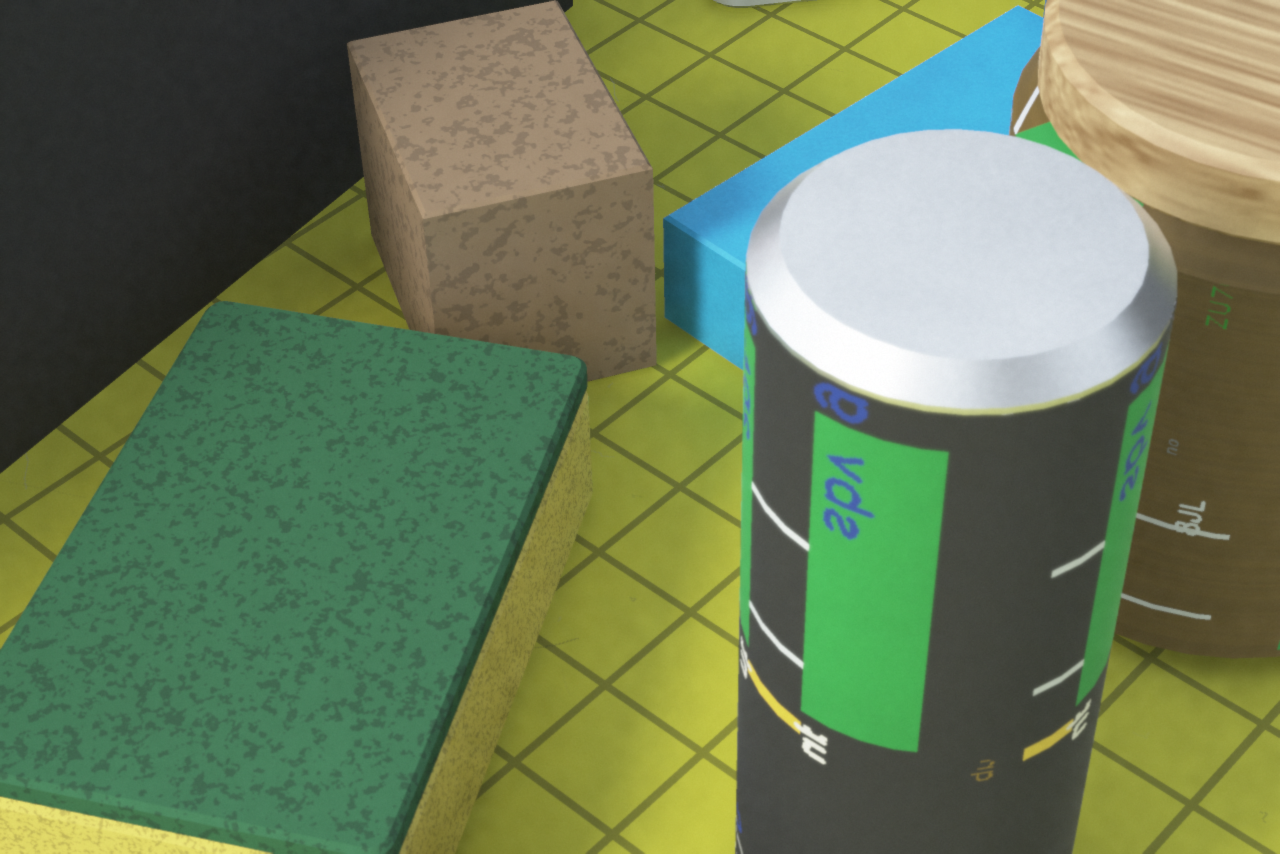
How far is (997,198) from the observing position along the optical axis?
28.3 centimetres

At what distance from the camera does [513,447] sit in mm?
396

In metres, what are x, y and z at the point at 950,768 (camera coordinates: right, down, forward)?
(0.042, 0.046, 0.307)

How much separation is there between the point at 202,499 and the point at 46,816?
0.063 meters

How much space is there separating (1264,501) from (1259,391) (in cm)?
2.4

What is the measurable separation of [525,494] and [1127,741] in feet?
0.367

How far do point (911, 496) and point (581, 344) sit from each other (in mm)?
185

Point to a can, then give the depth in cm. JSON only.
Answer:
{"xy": [938, 492], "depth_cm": 27.1}

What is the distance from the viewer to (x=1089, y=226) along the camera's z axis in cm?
27.9

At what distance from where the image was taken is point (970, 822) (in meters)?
0.316

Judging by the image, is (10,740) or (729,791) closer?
(10,740)

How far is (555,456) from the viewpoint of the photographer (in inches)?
15.66

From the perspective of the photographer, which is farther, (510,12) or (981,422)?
(510,12)

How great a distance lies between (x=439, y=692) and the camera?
1.167 feet

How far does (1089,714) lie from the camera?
0.317 m

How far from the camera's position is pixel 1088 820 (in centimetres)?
37.8

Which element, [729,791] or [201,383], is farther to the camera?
[201,383]

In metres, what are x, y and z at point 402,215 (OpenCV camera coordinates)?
(-0.046, -0.041, 0.441)
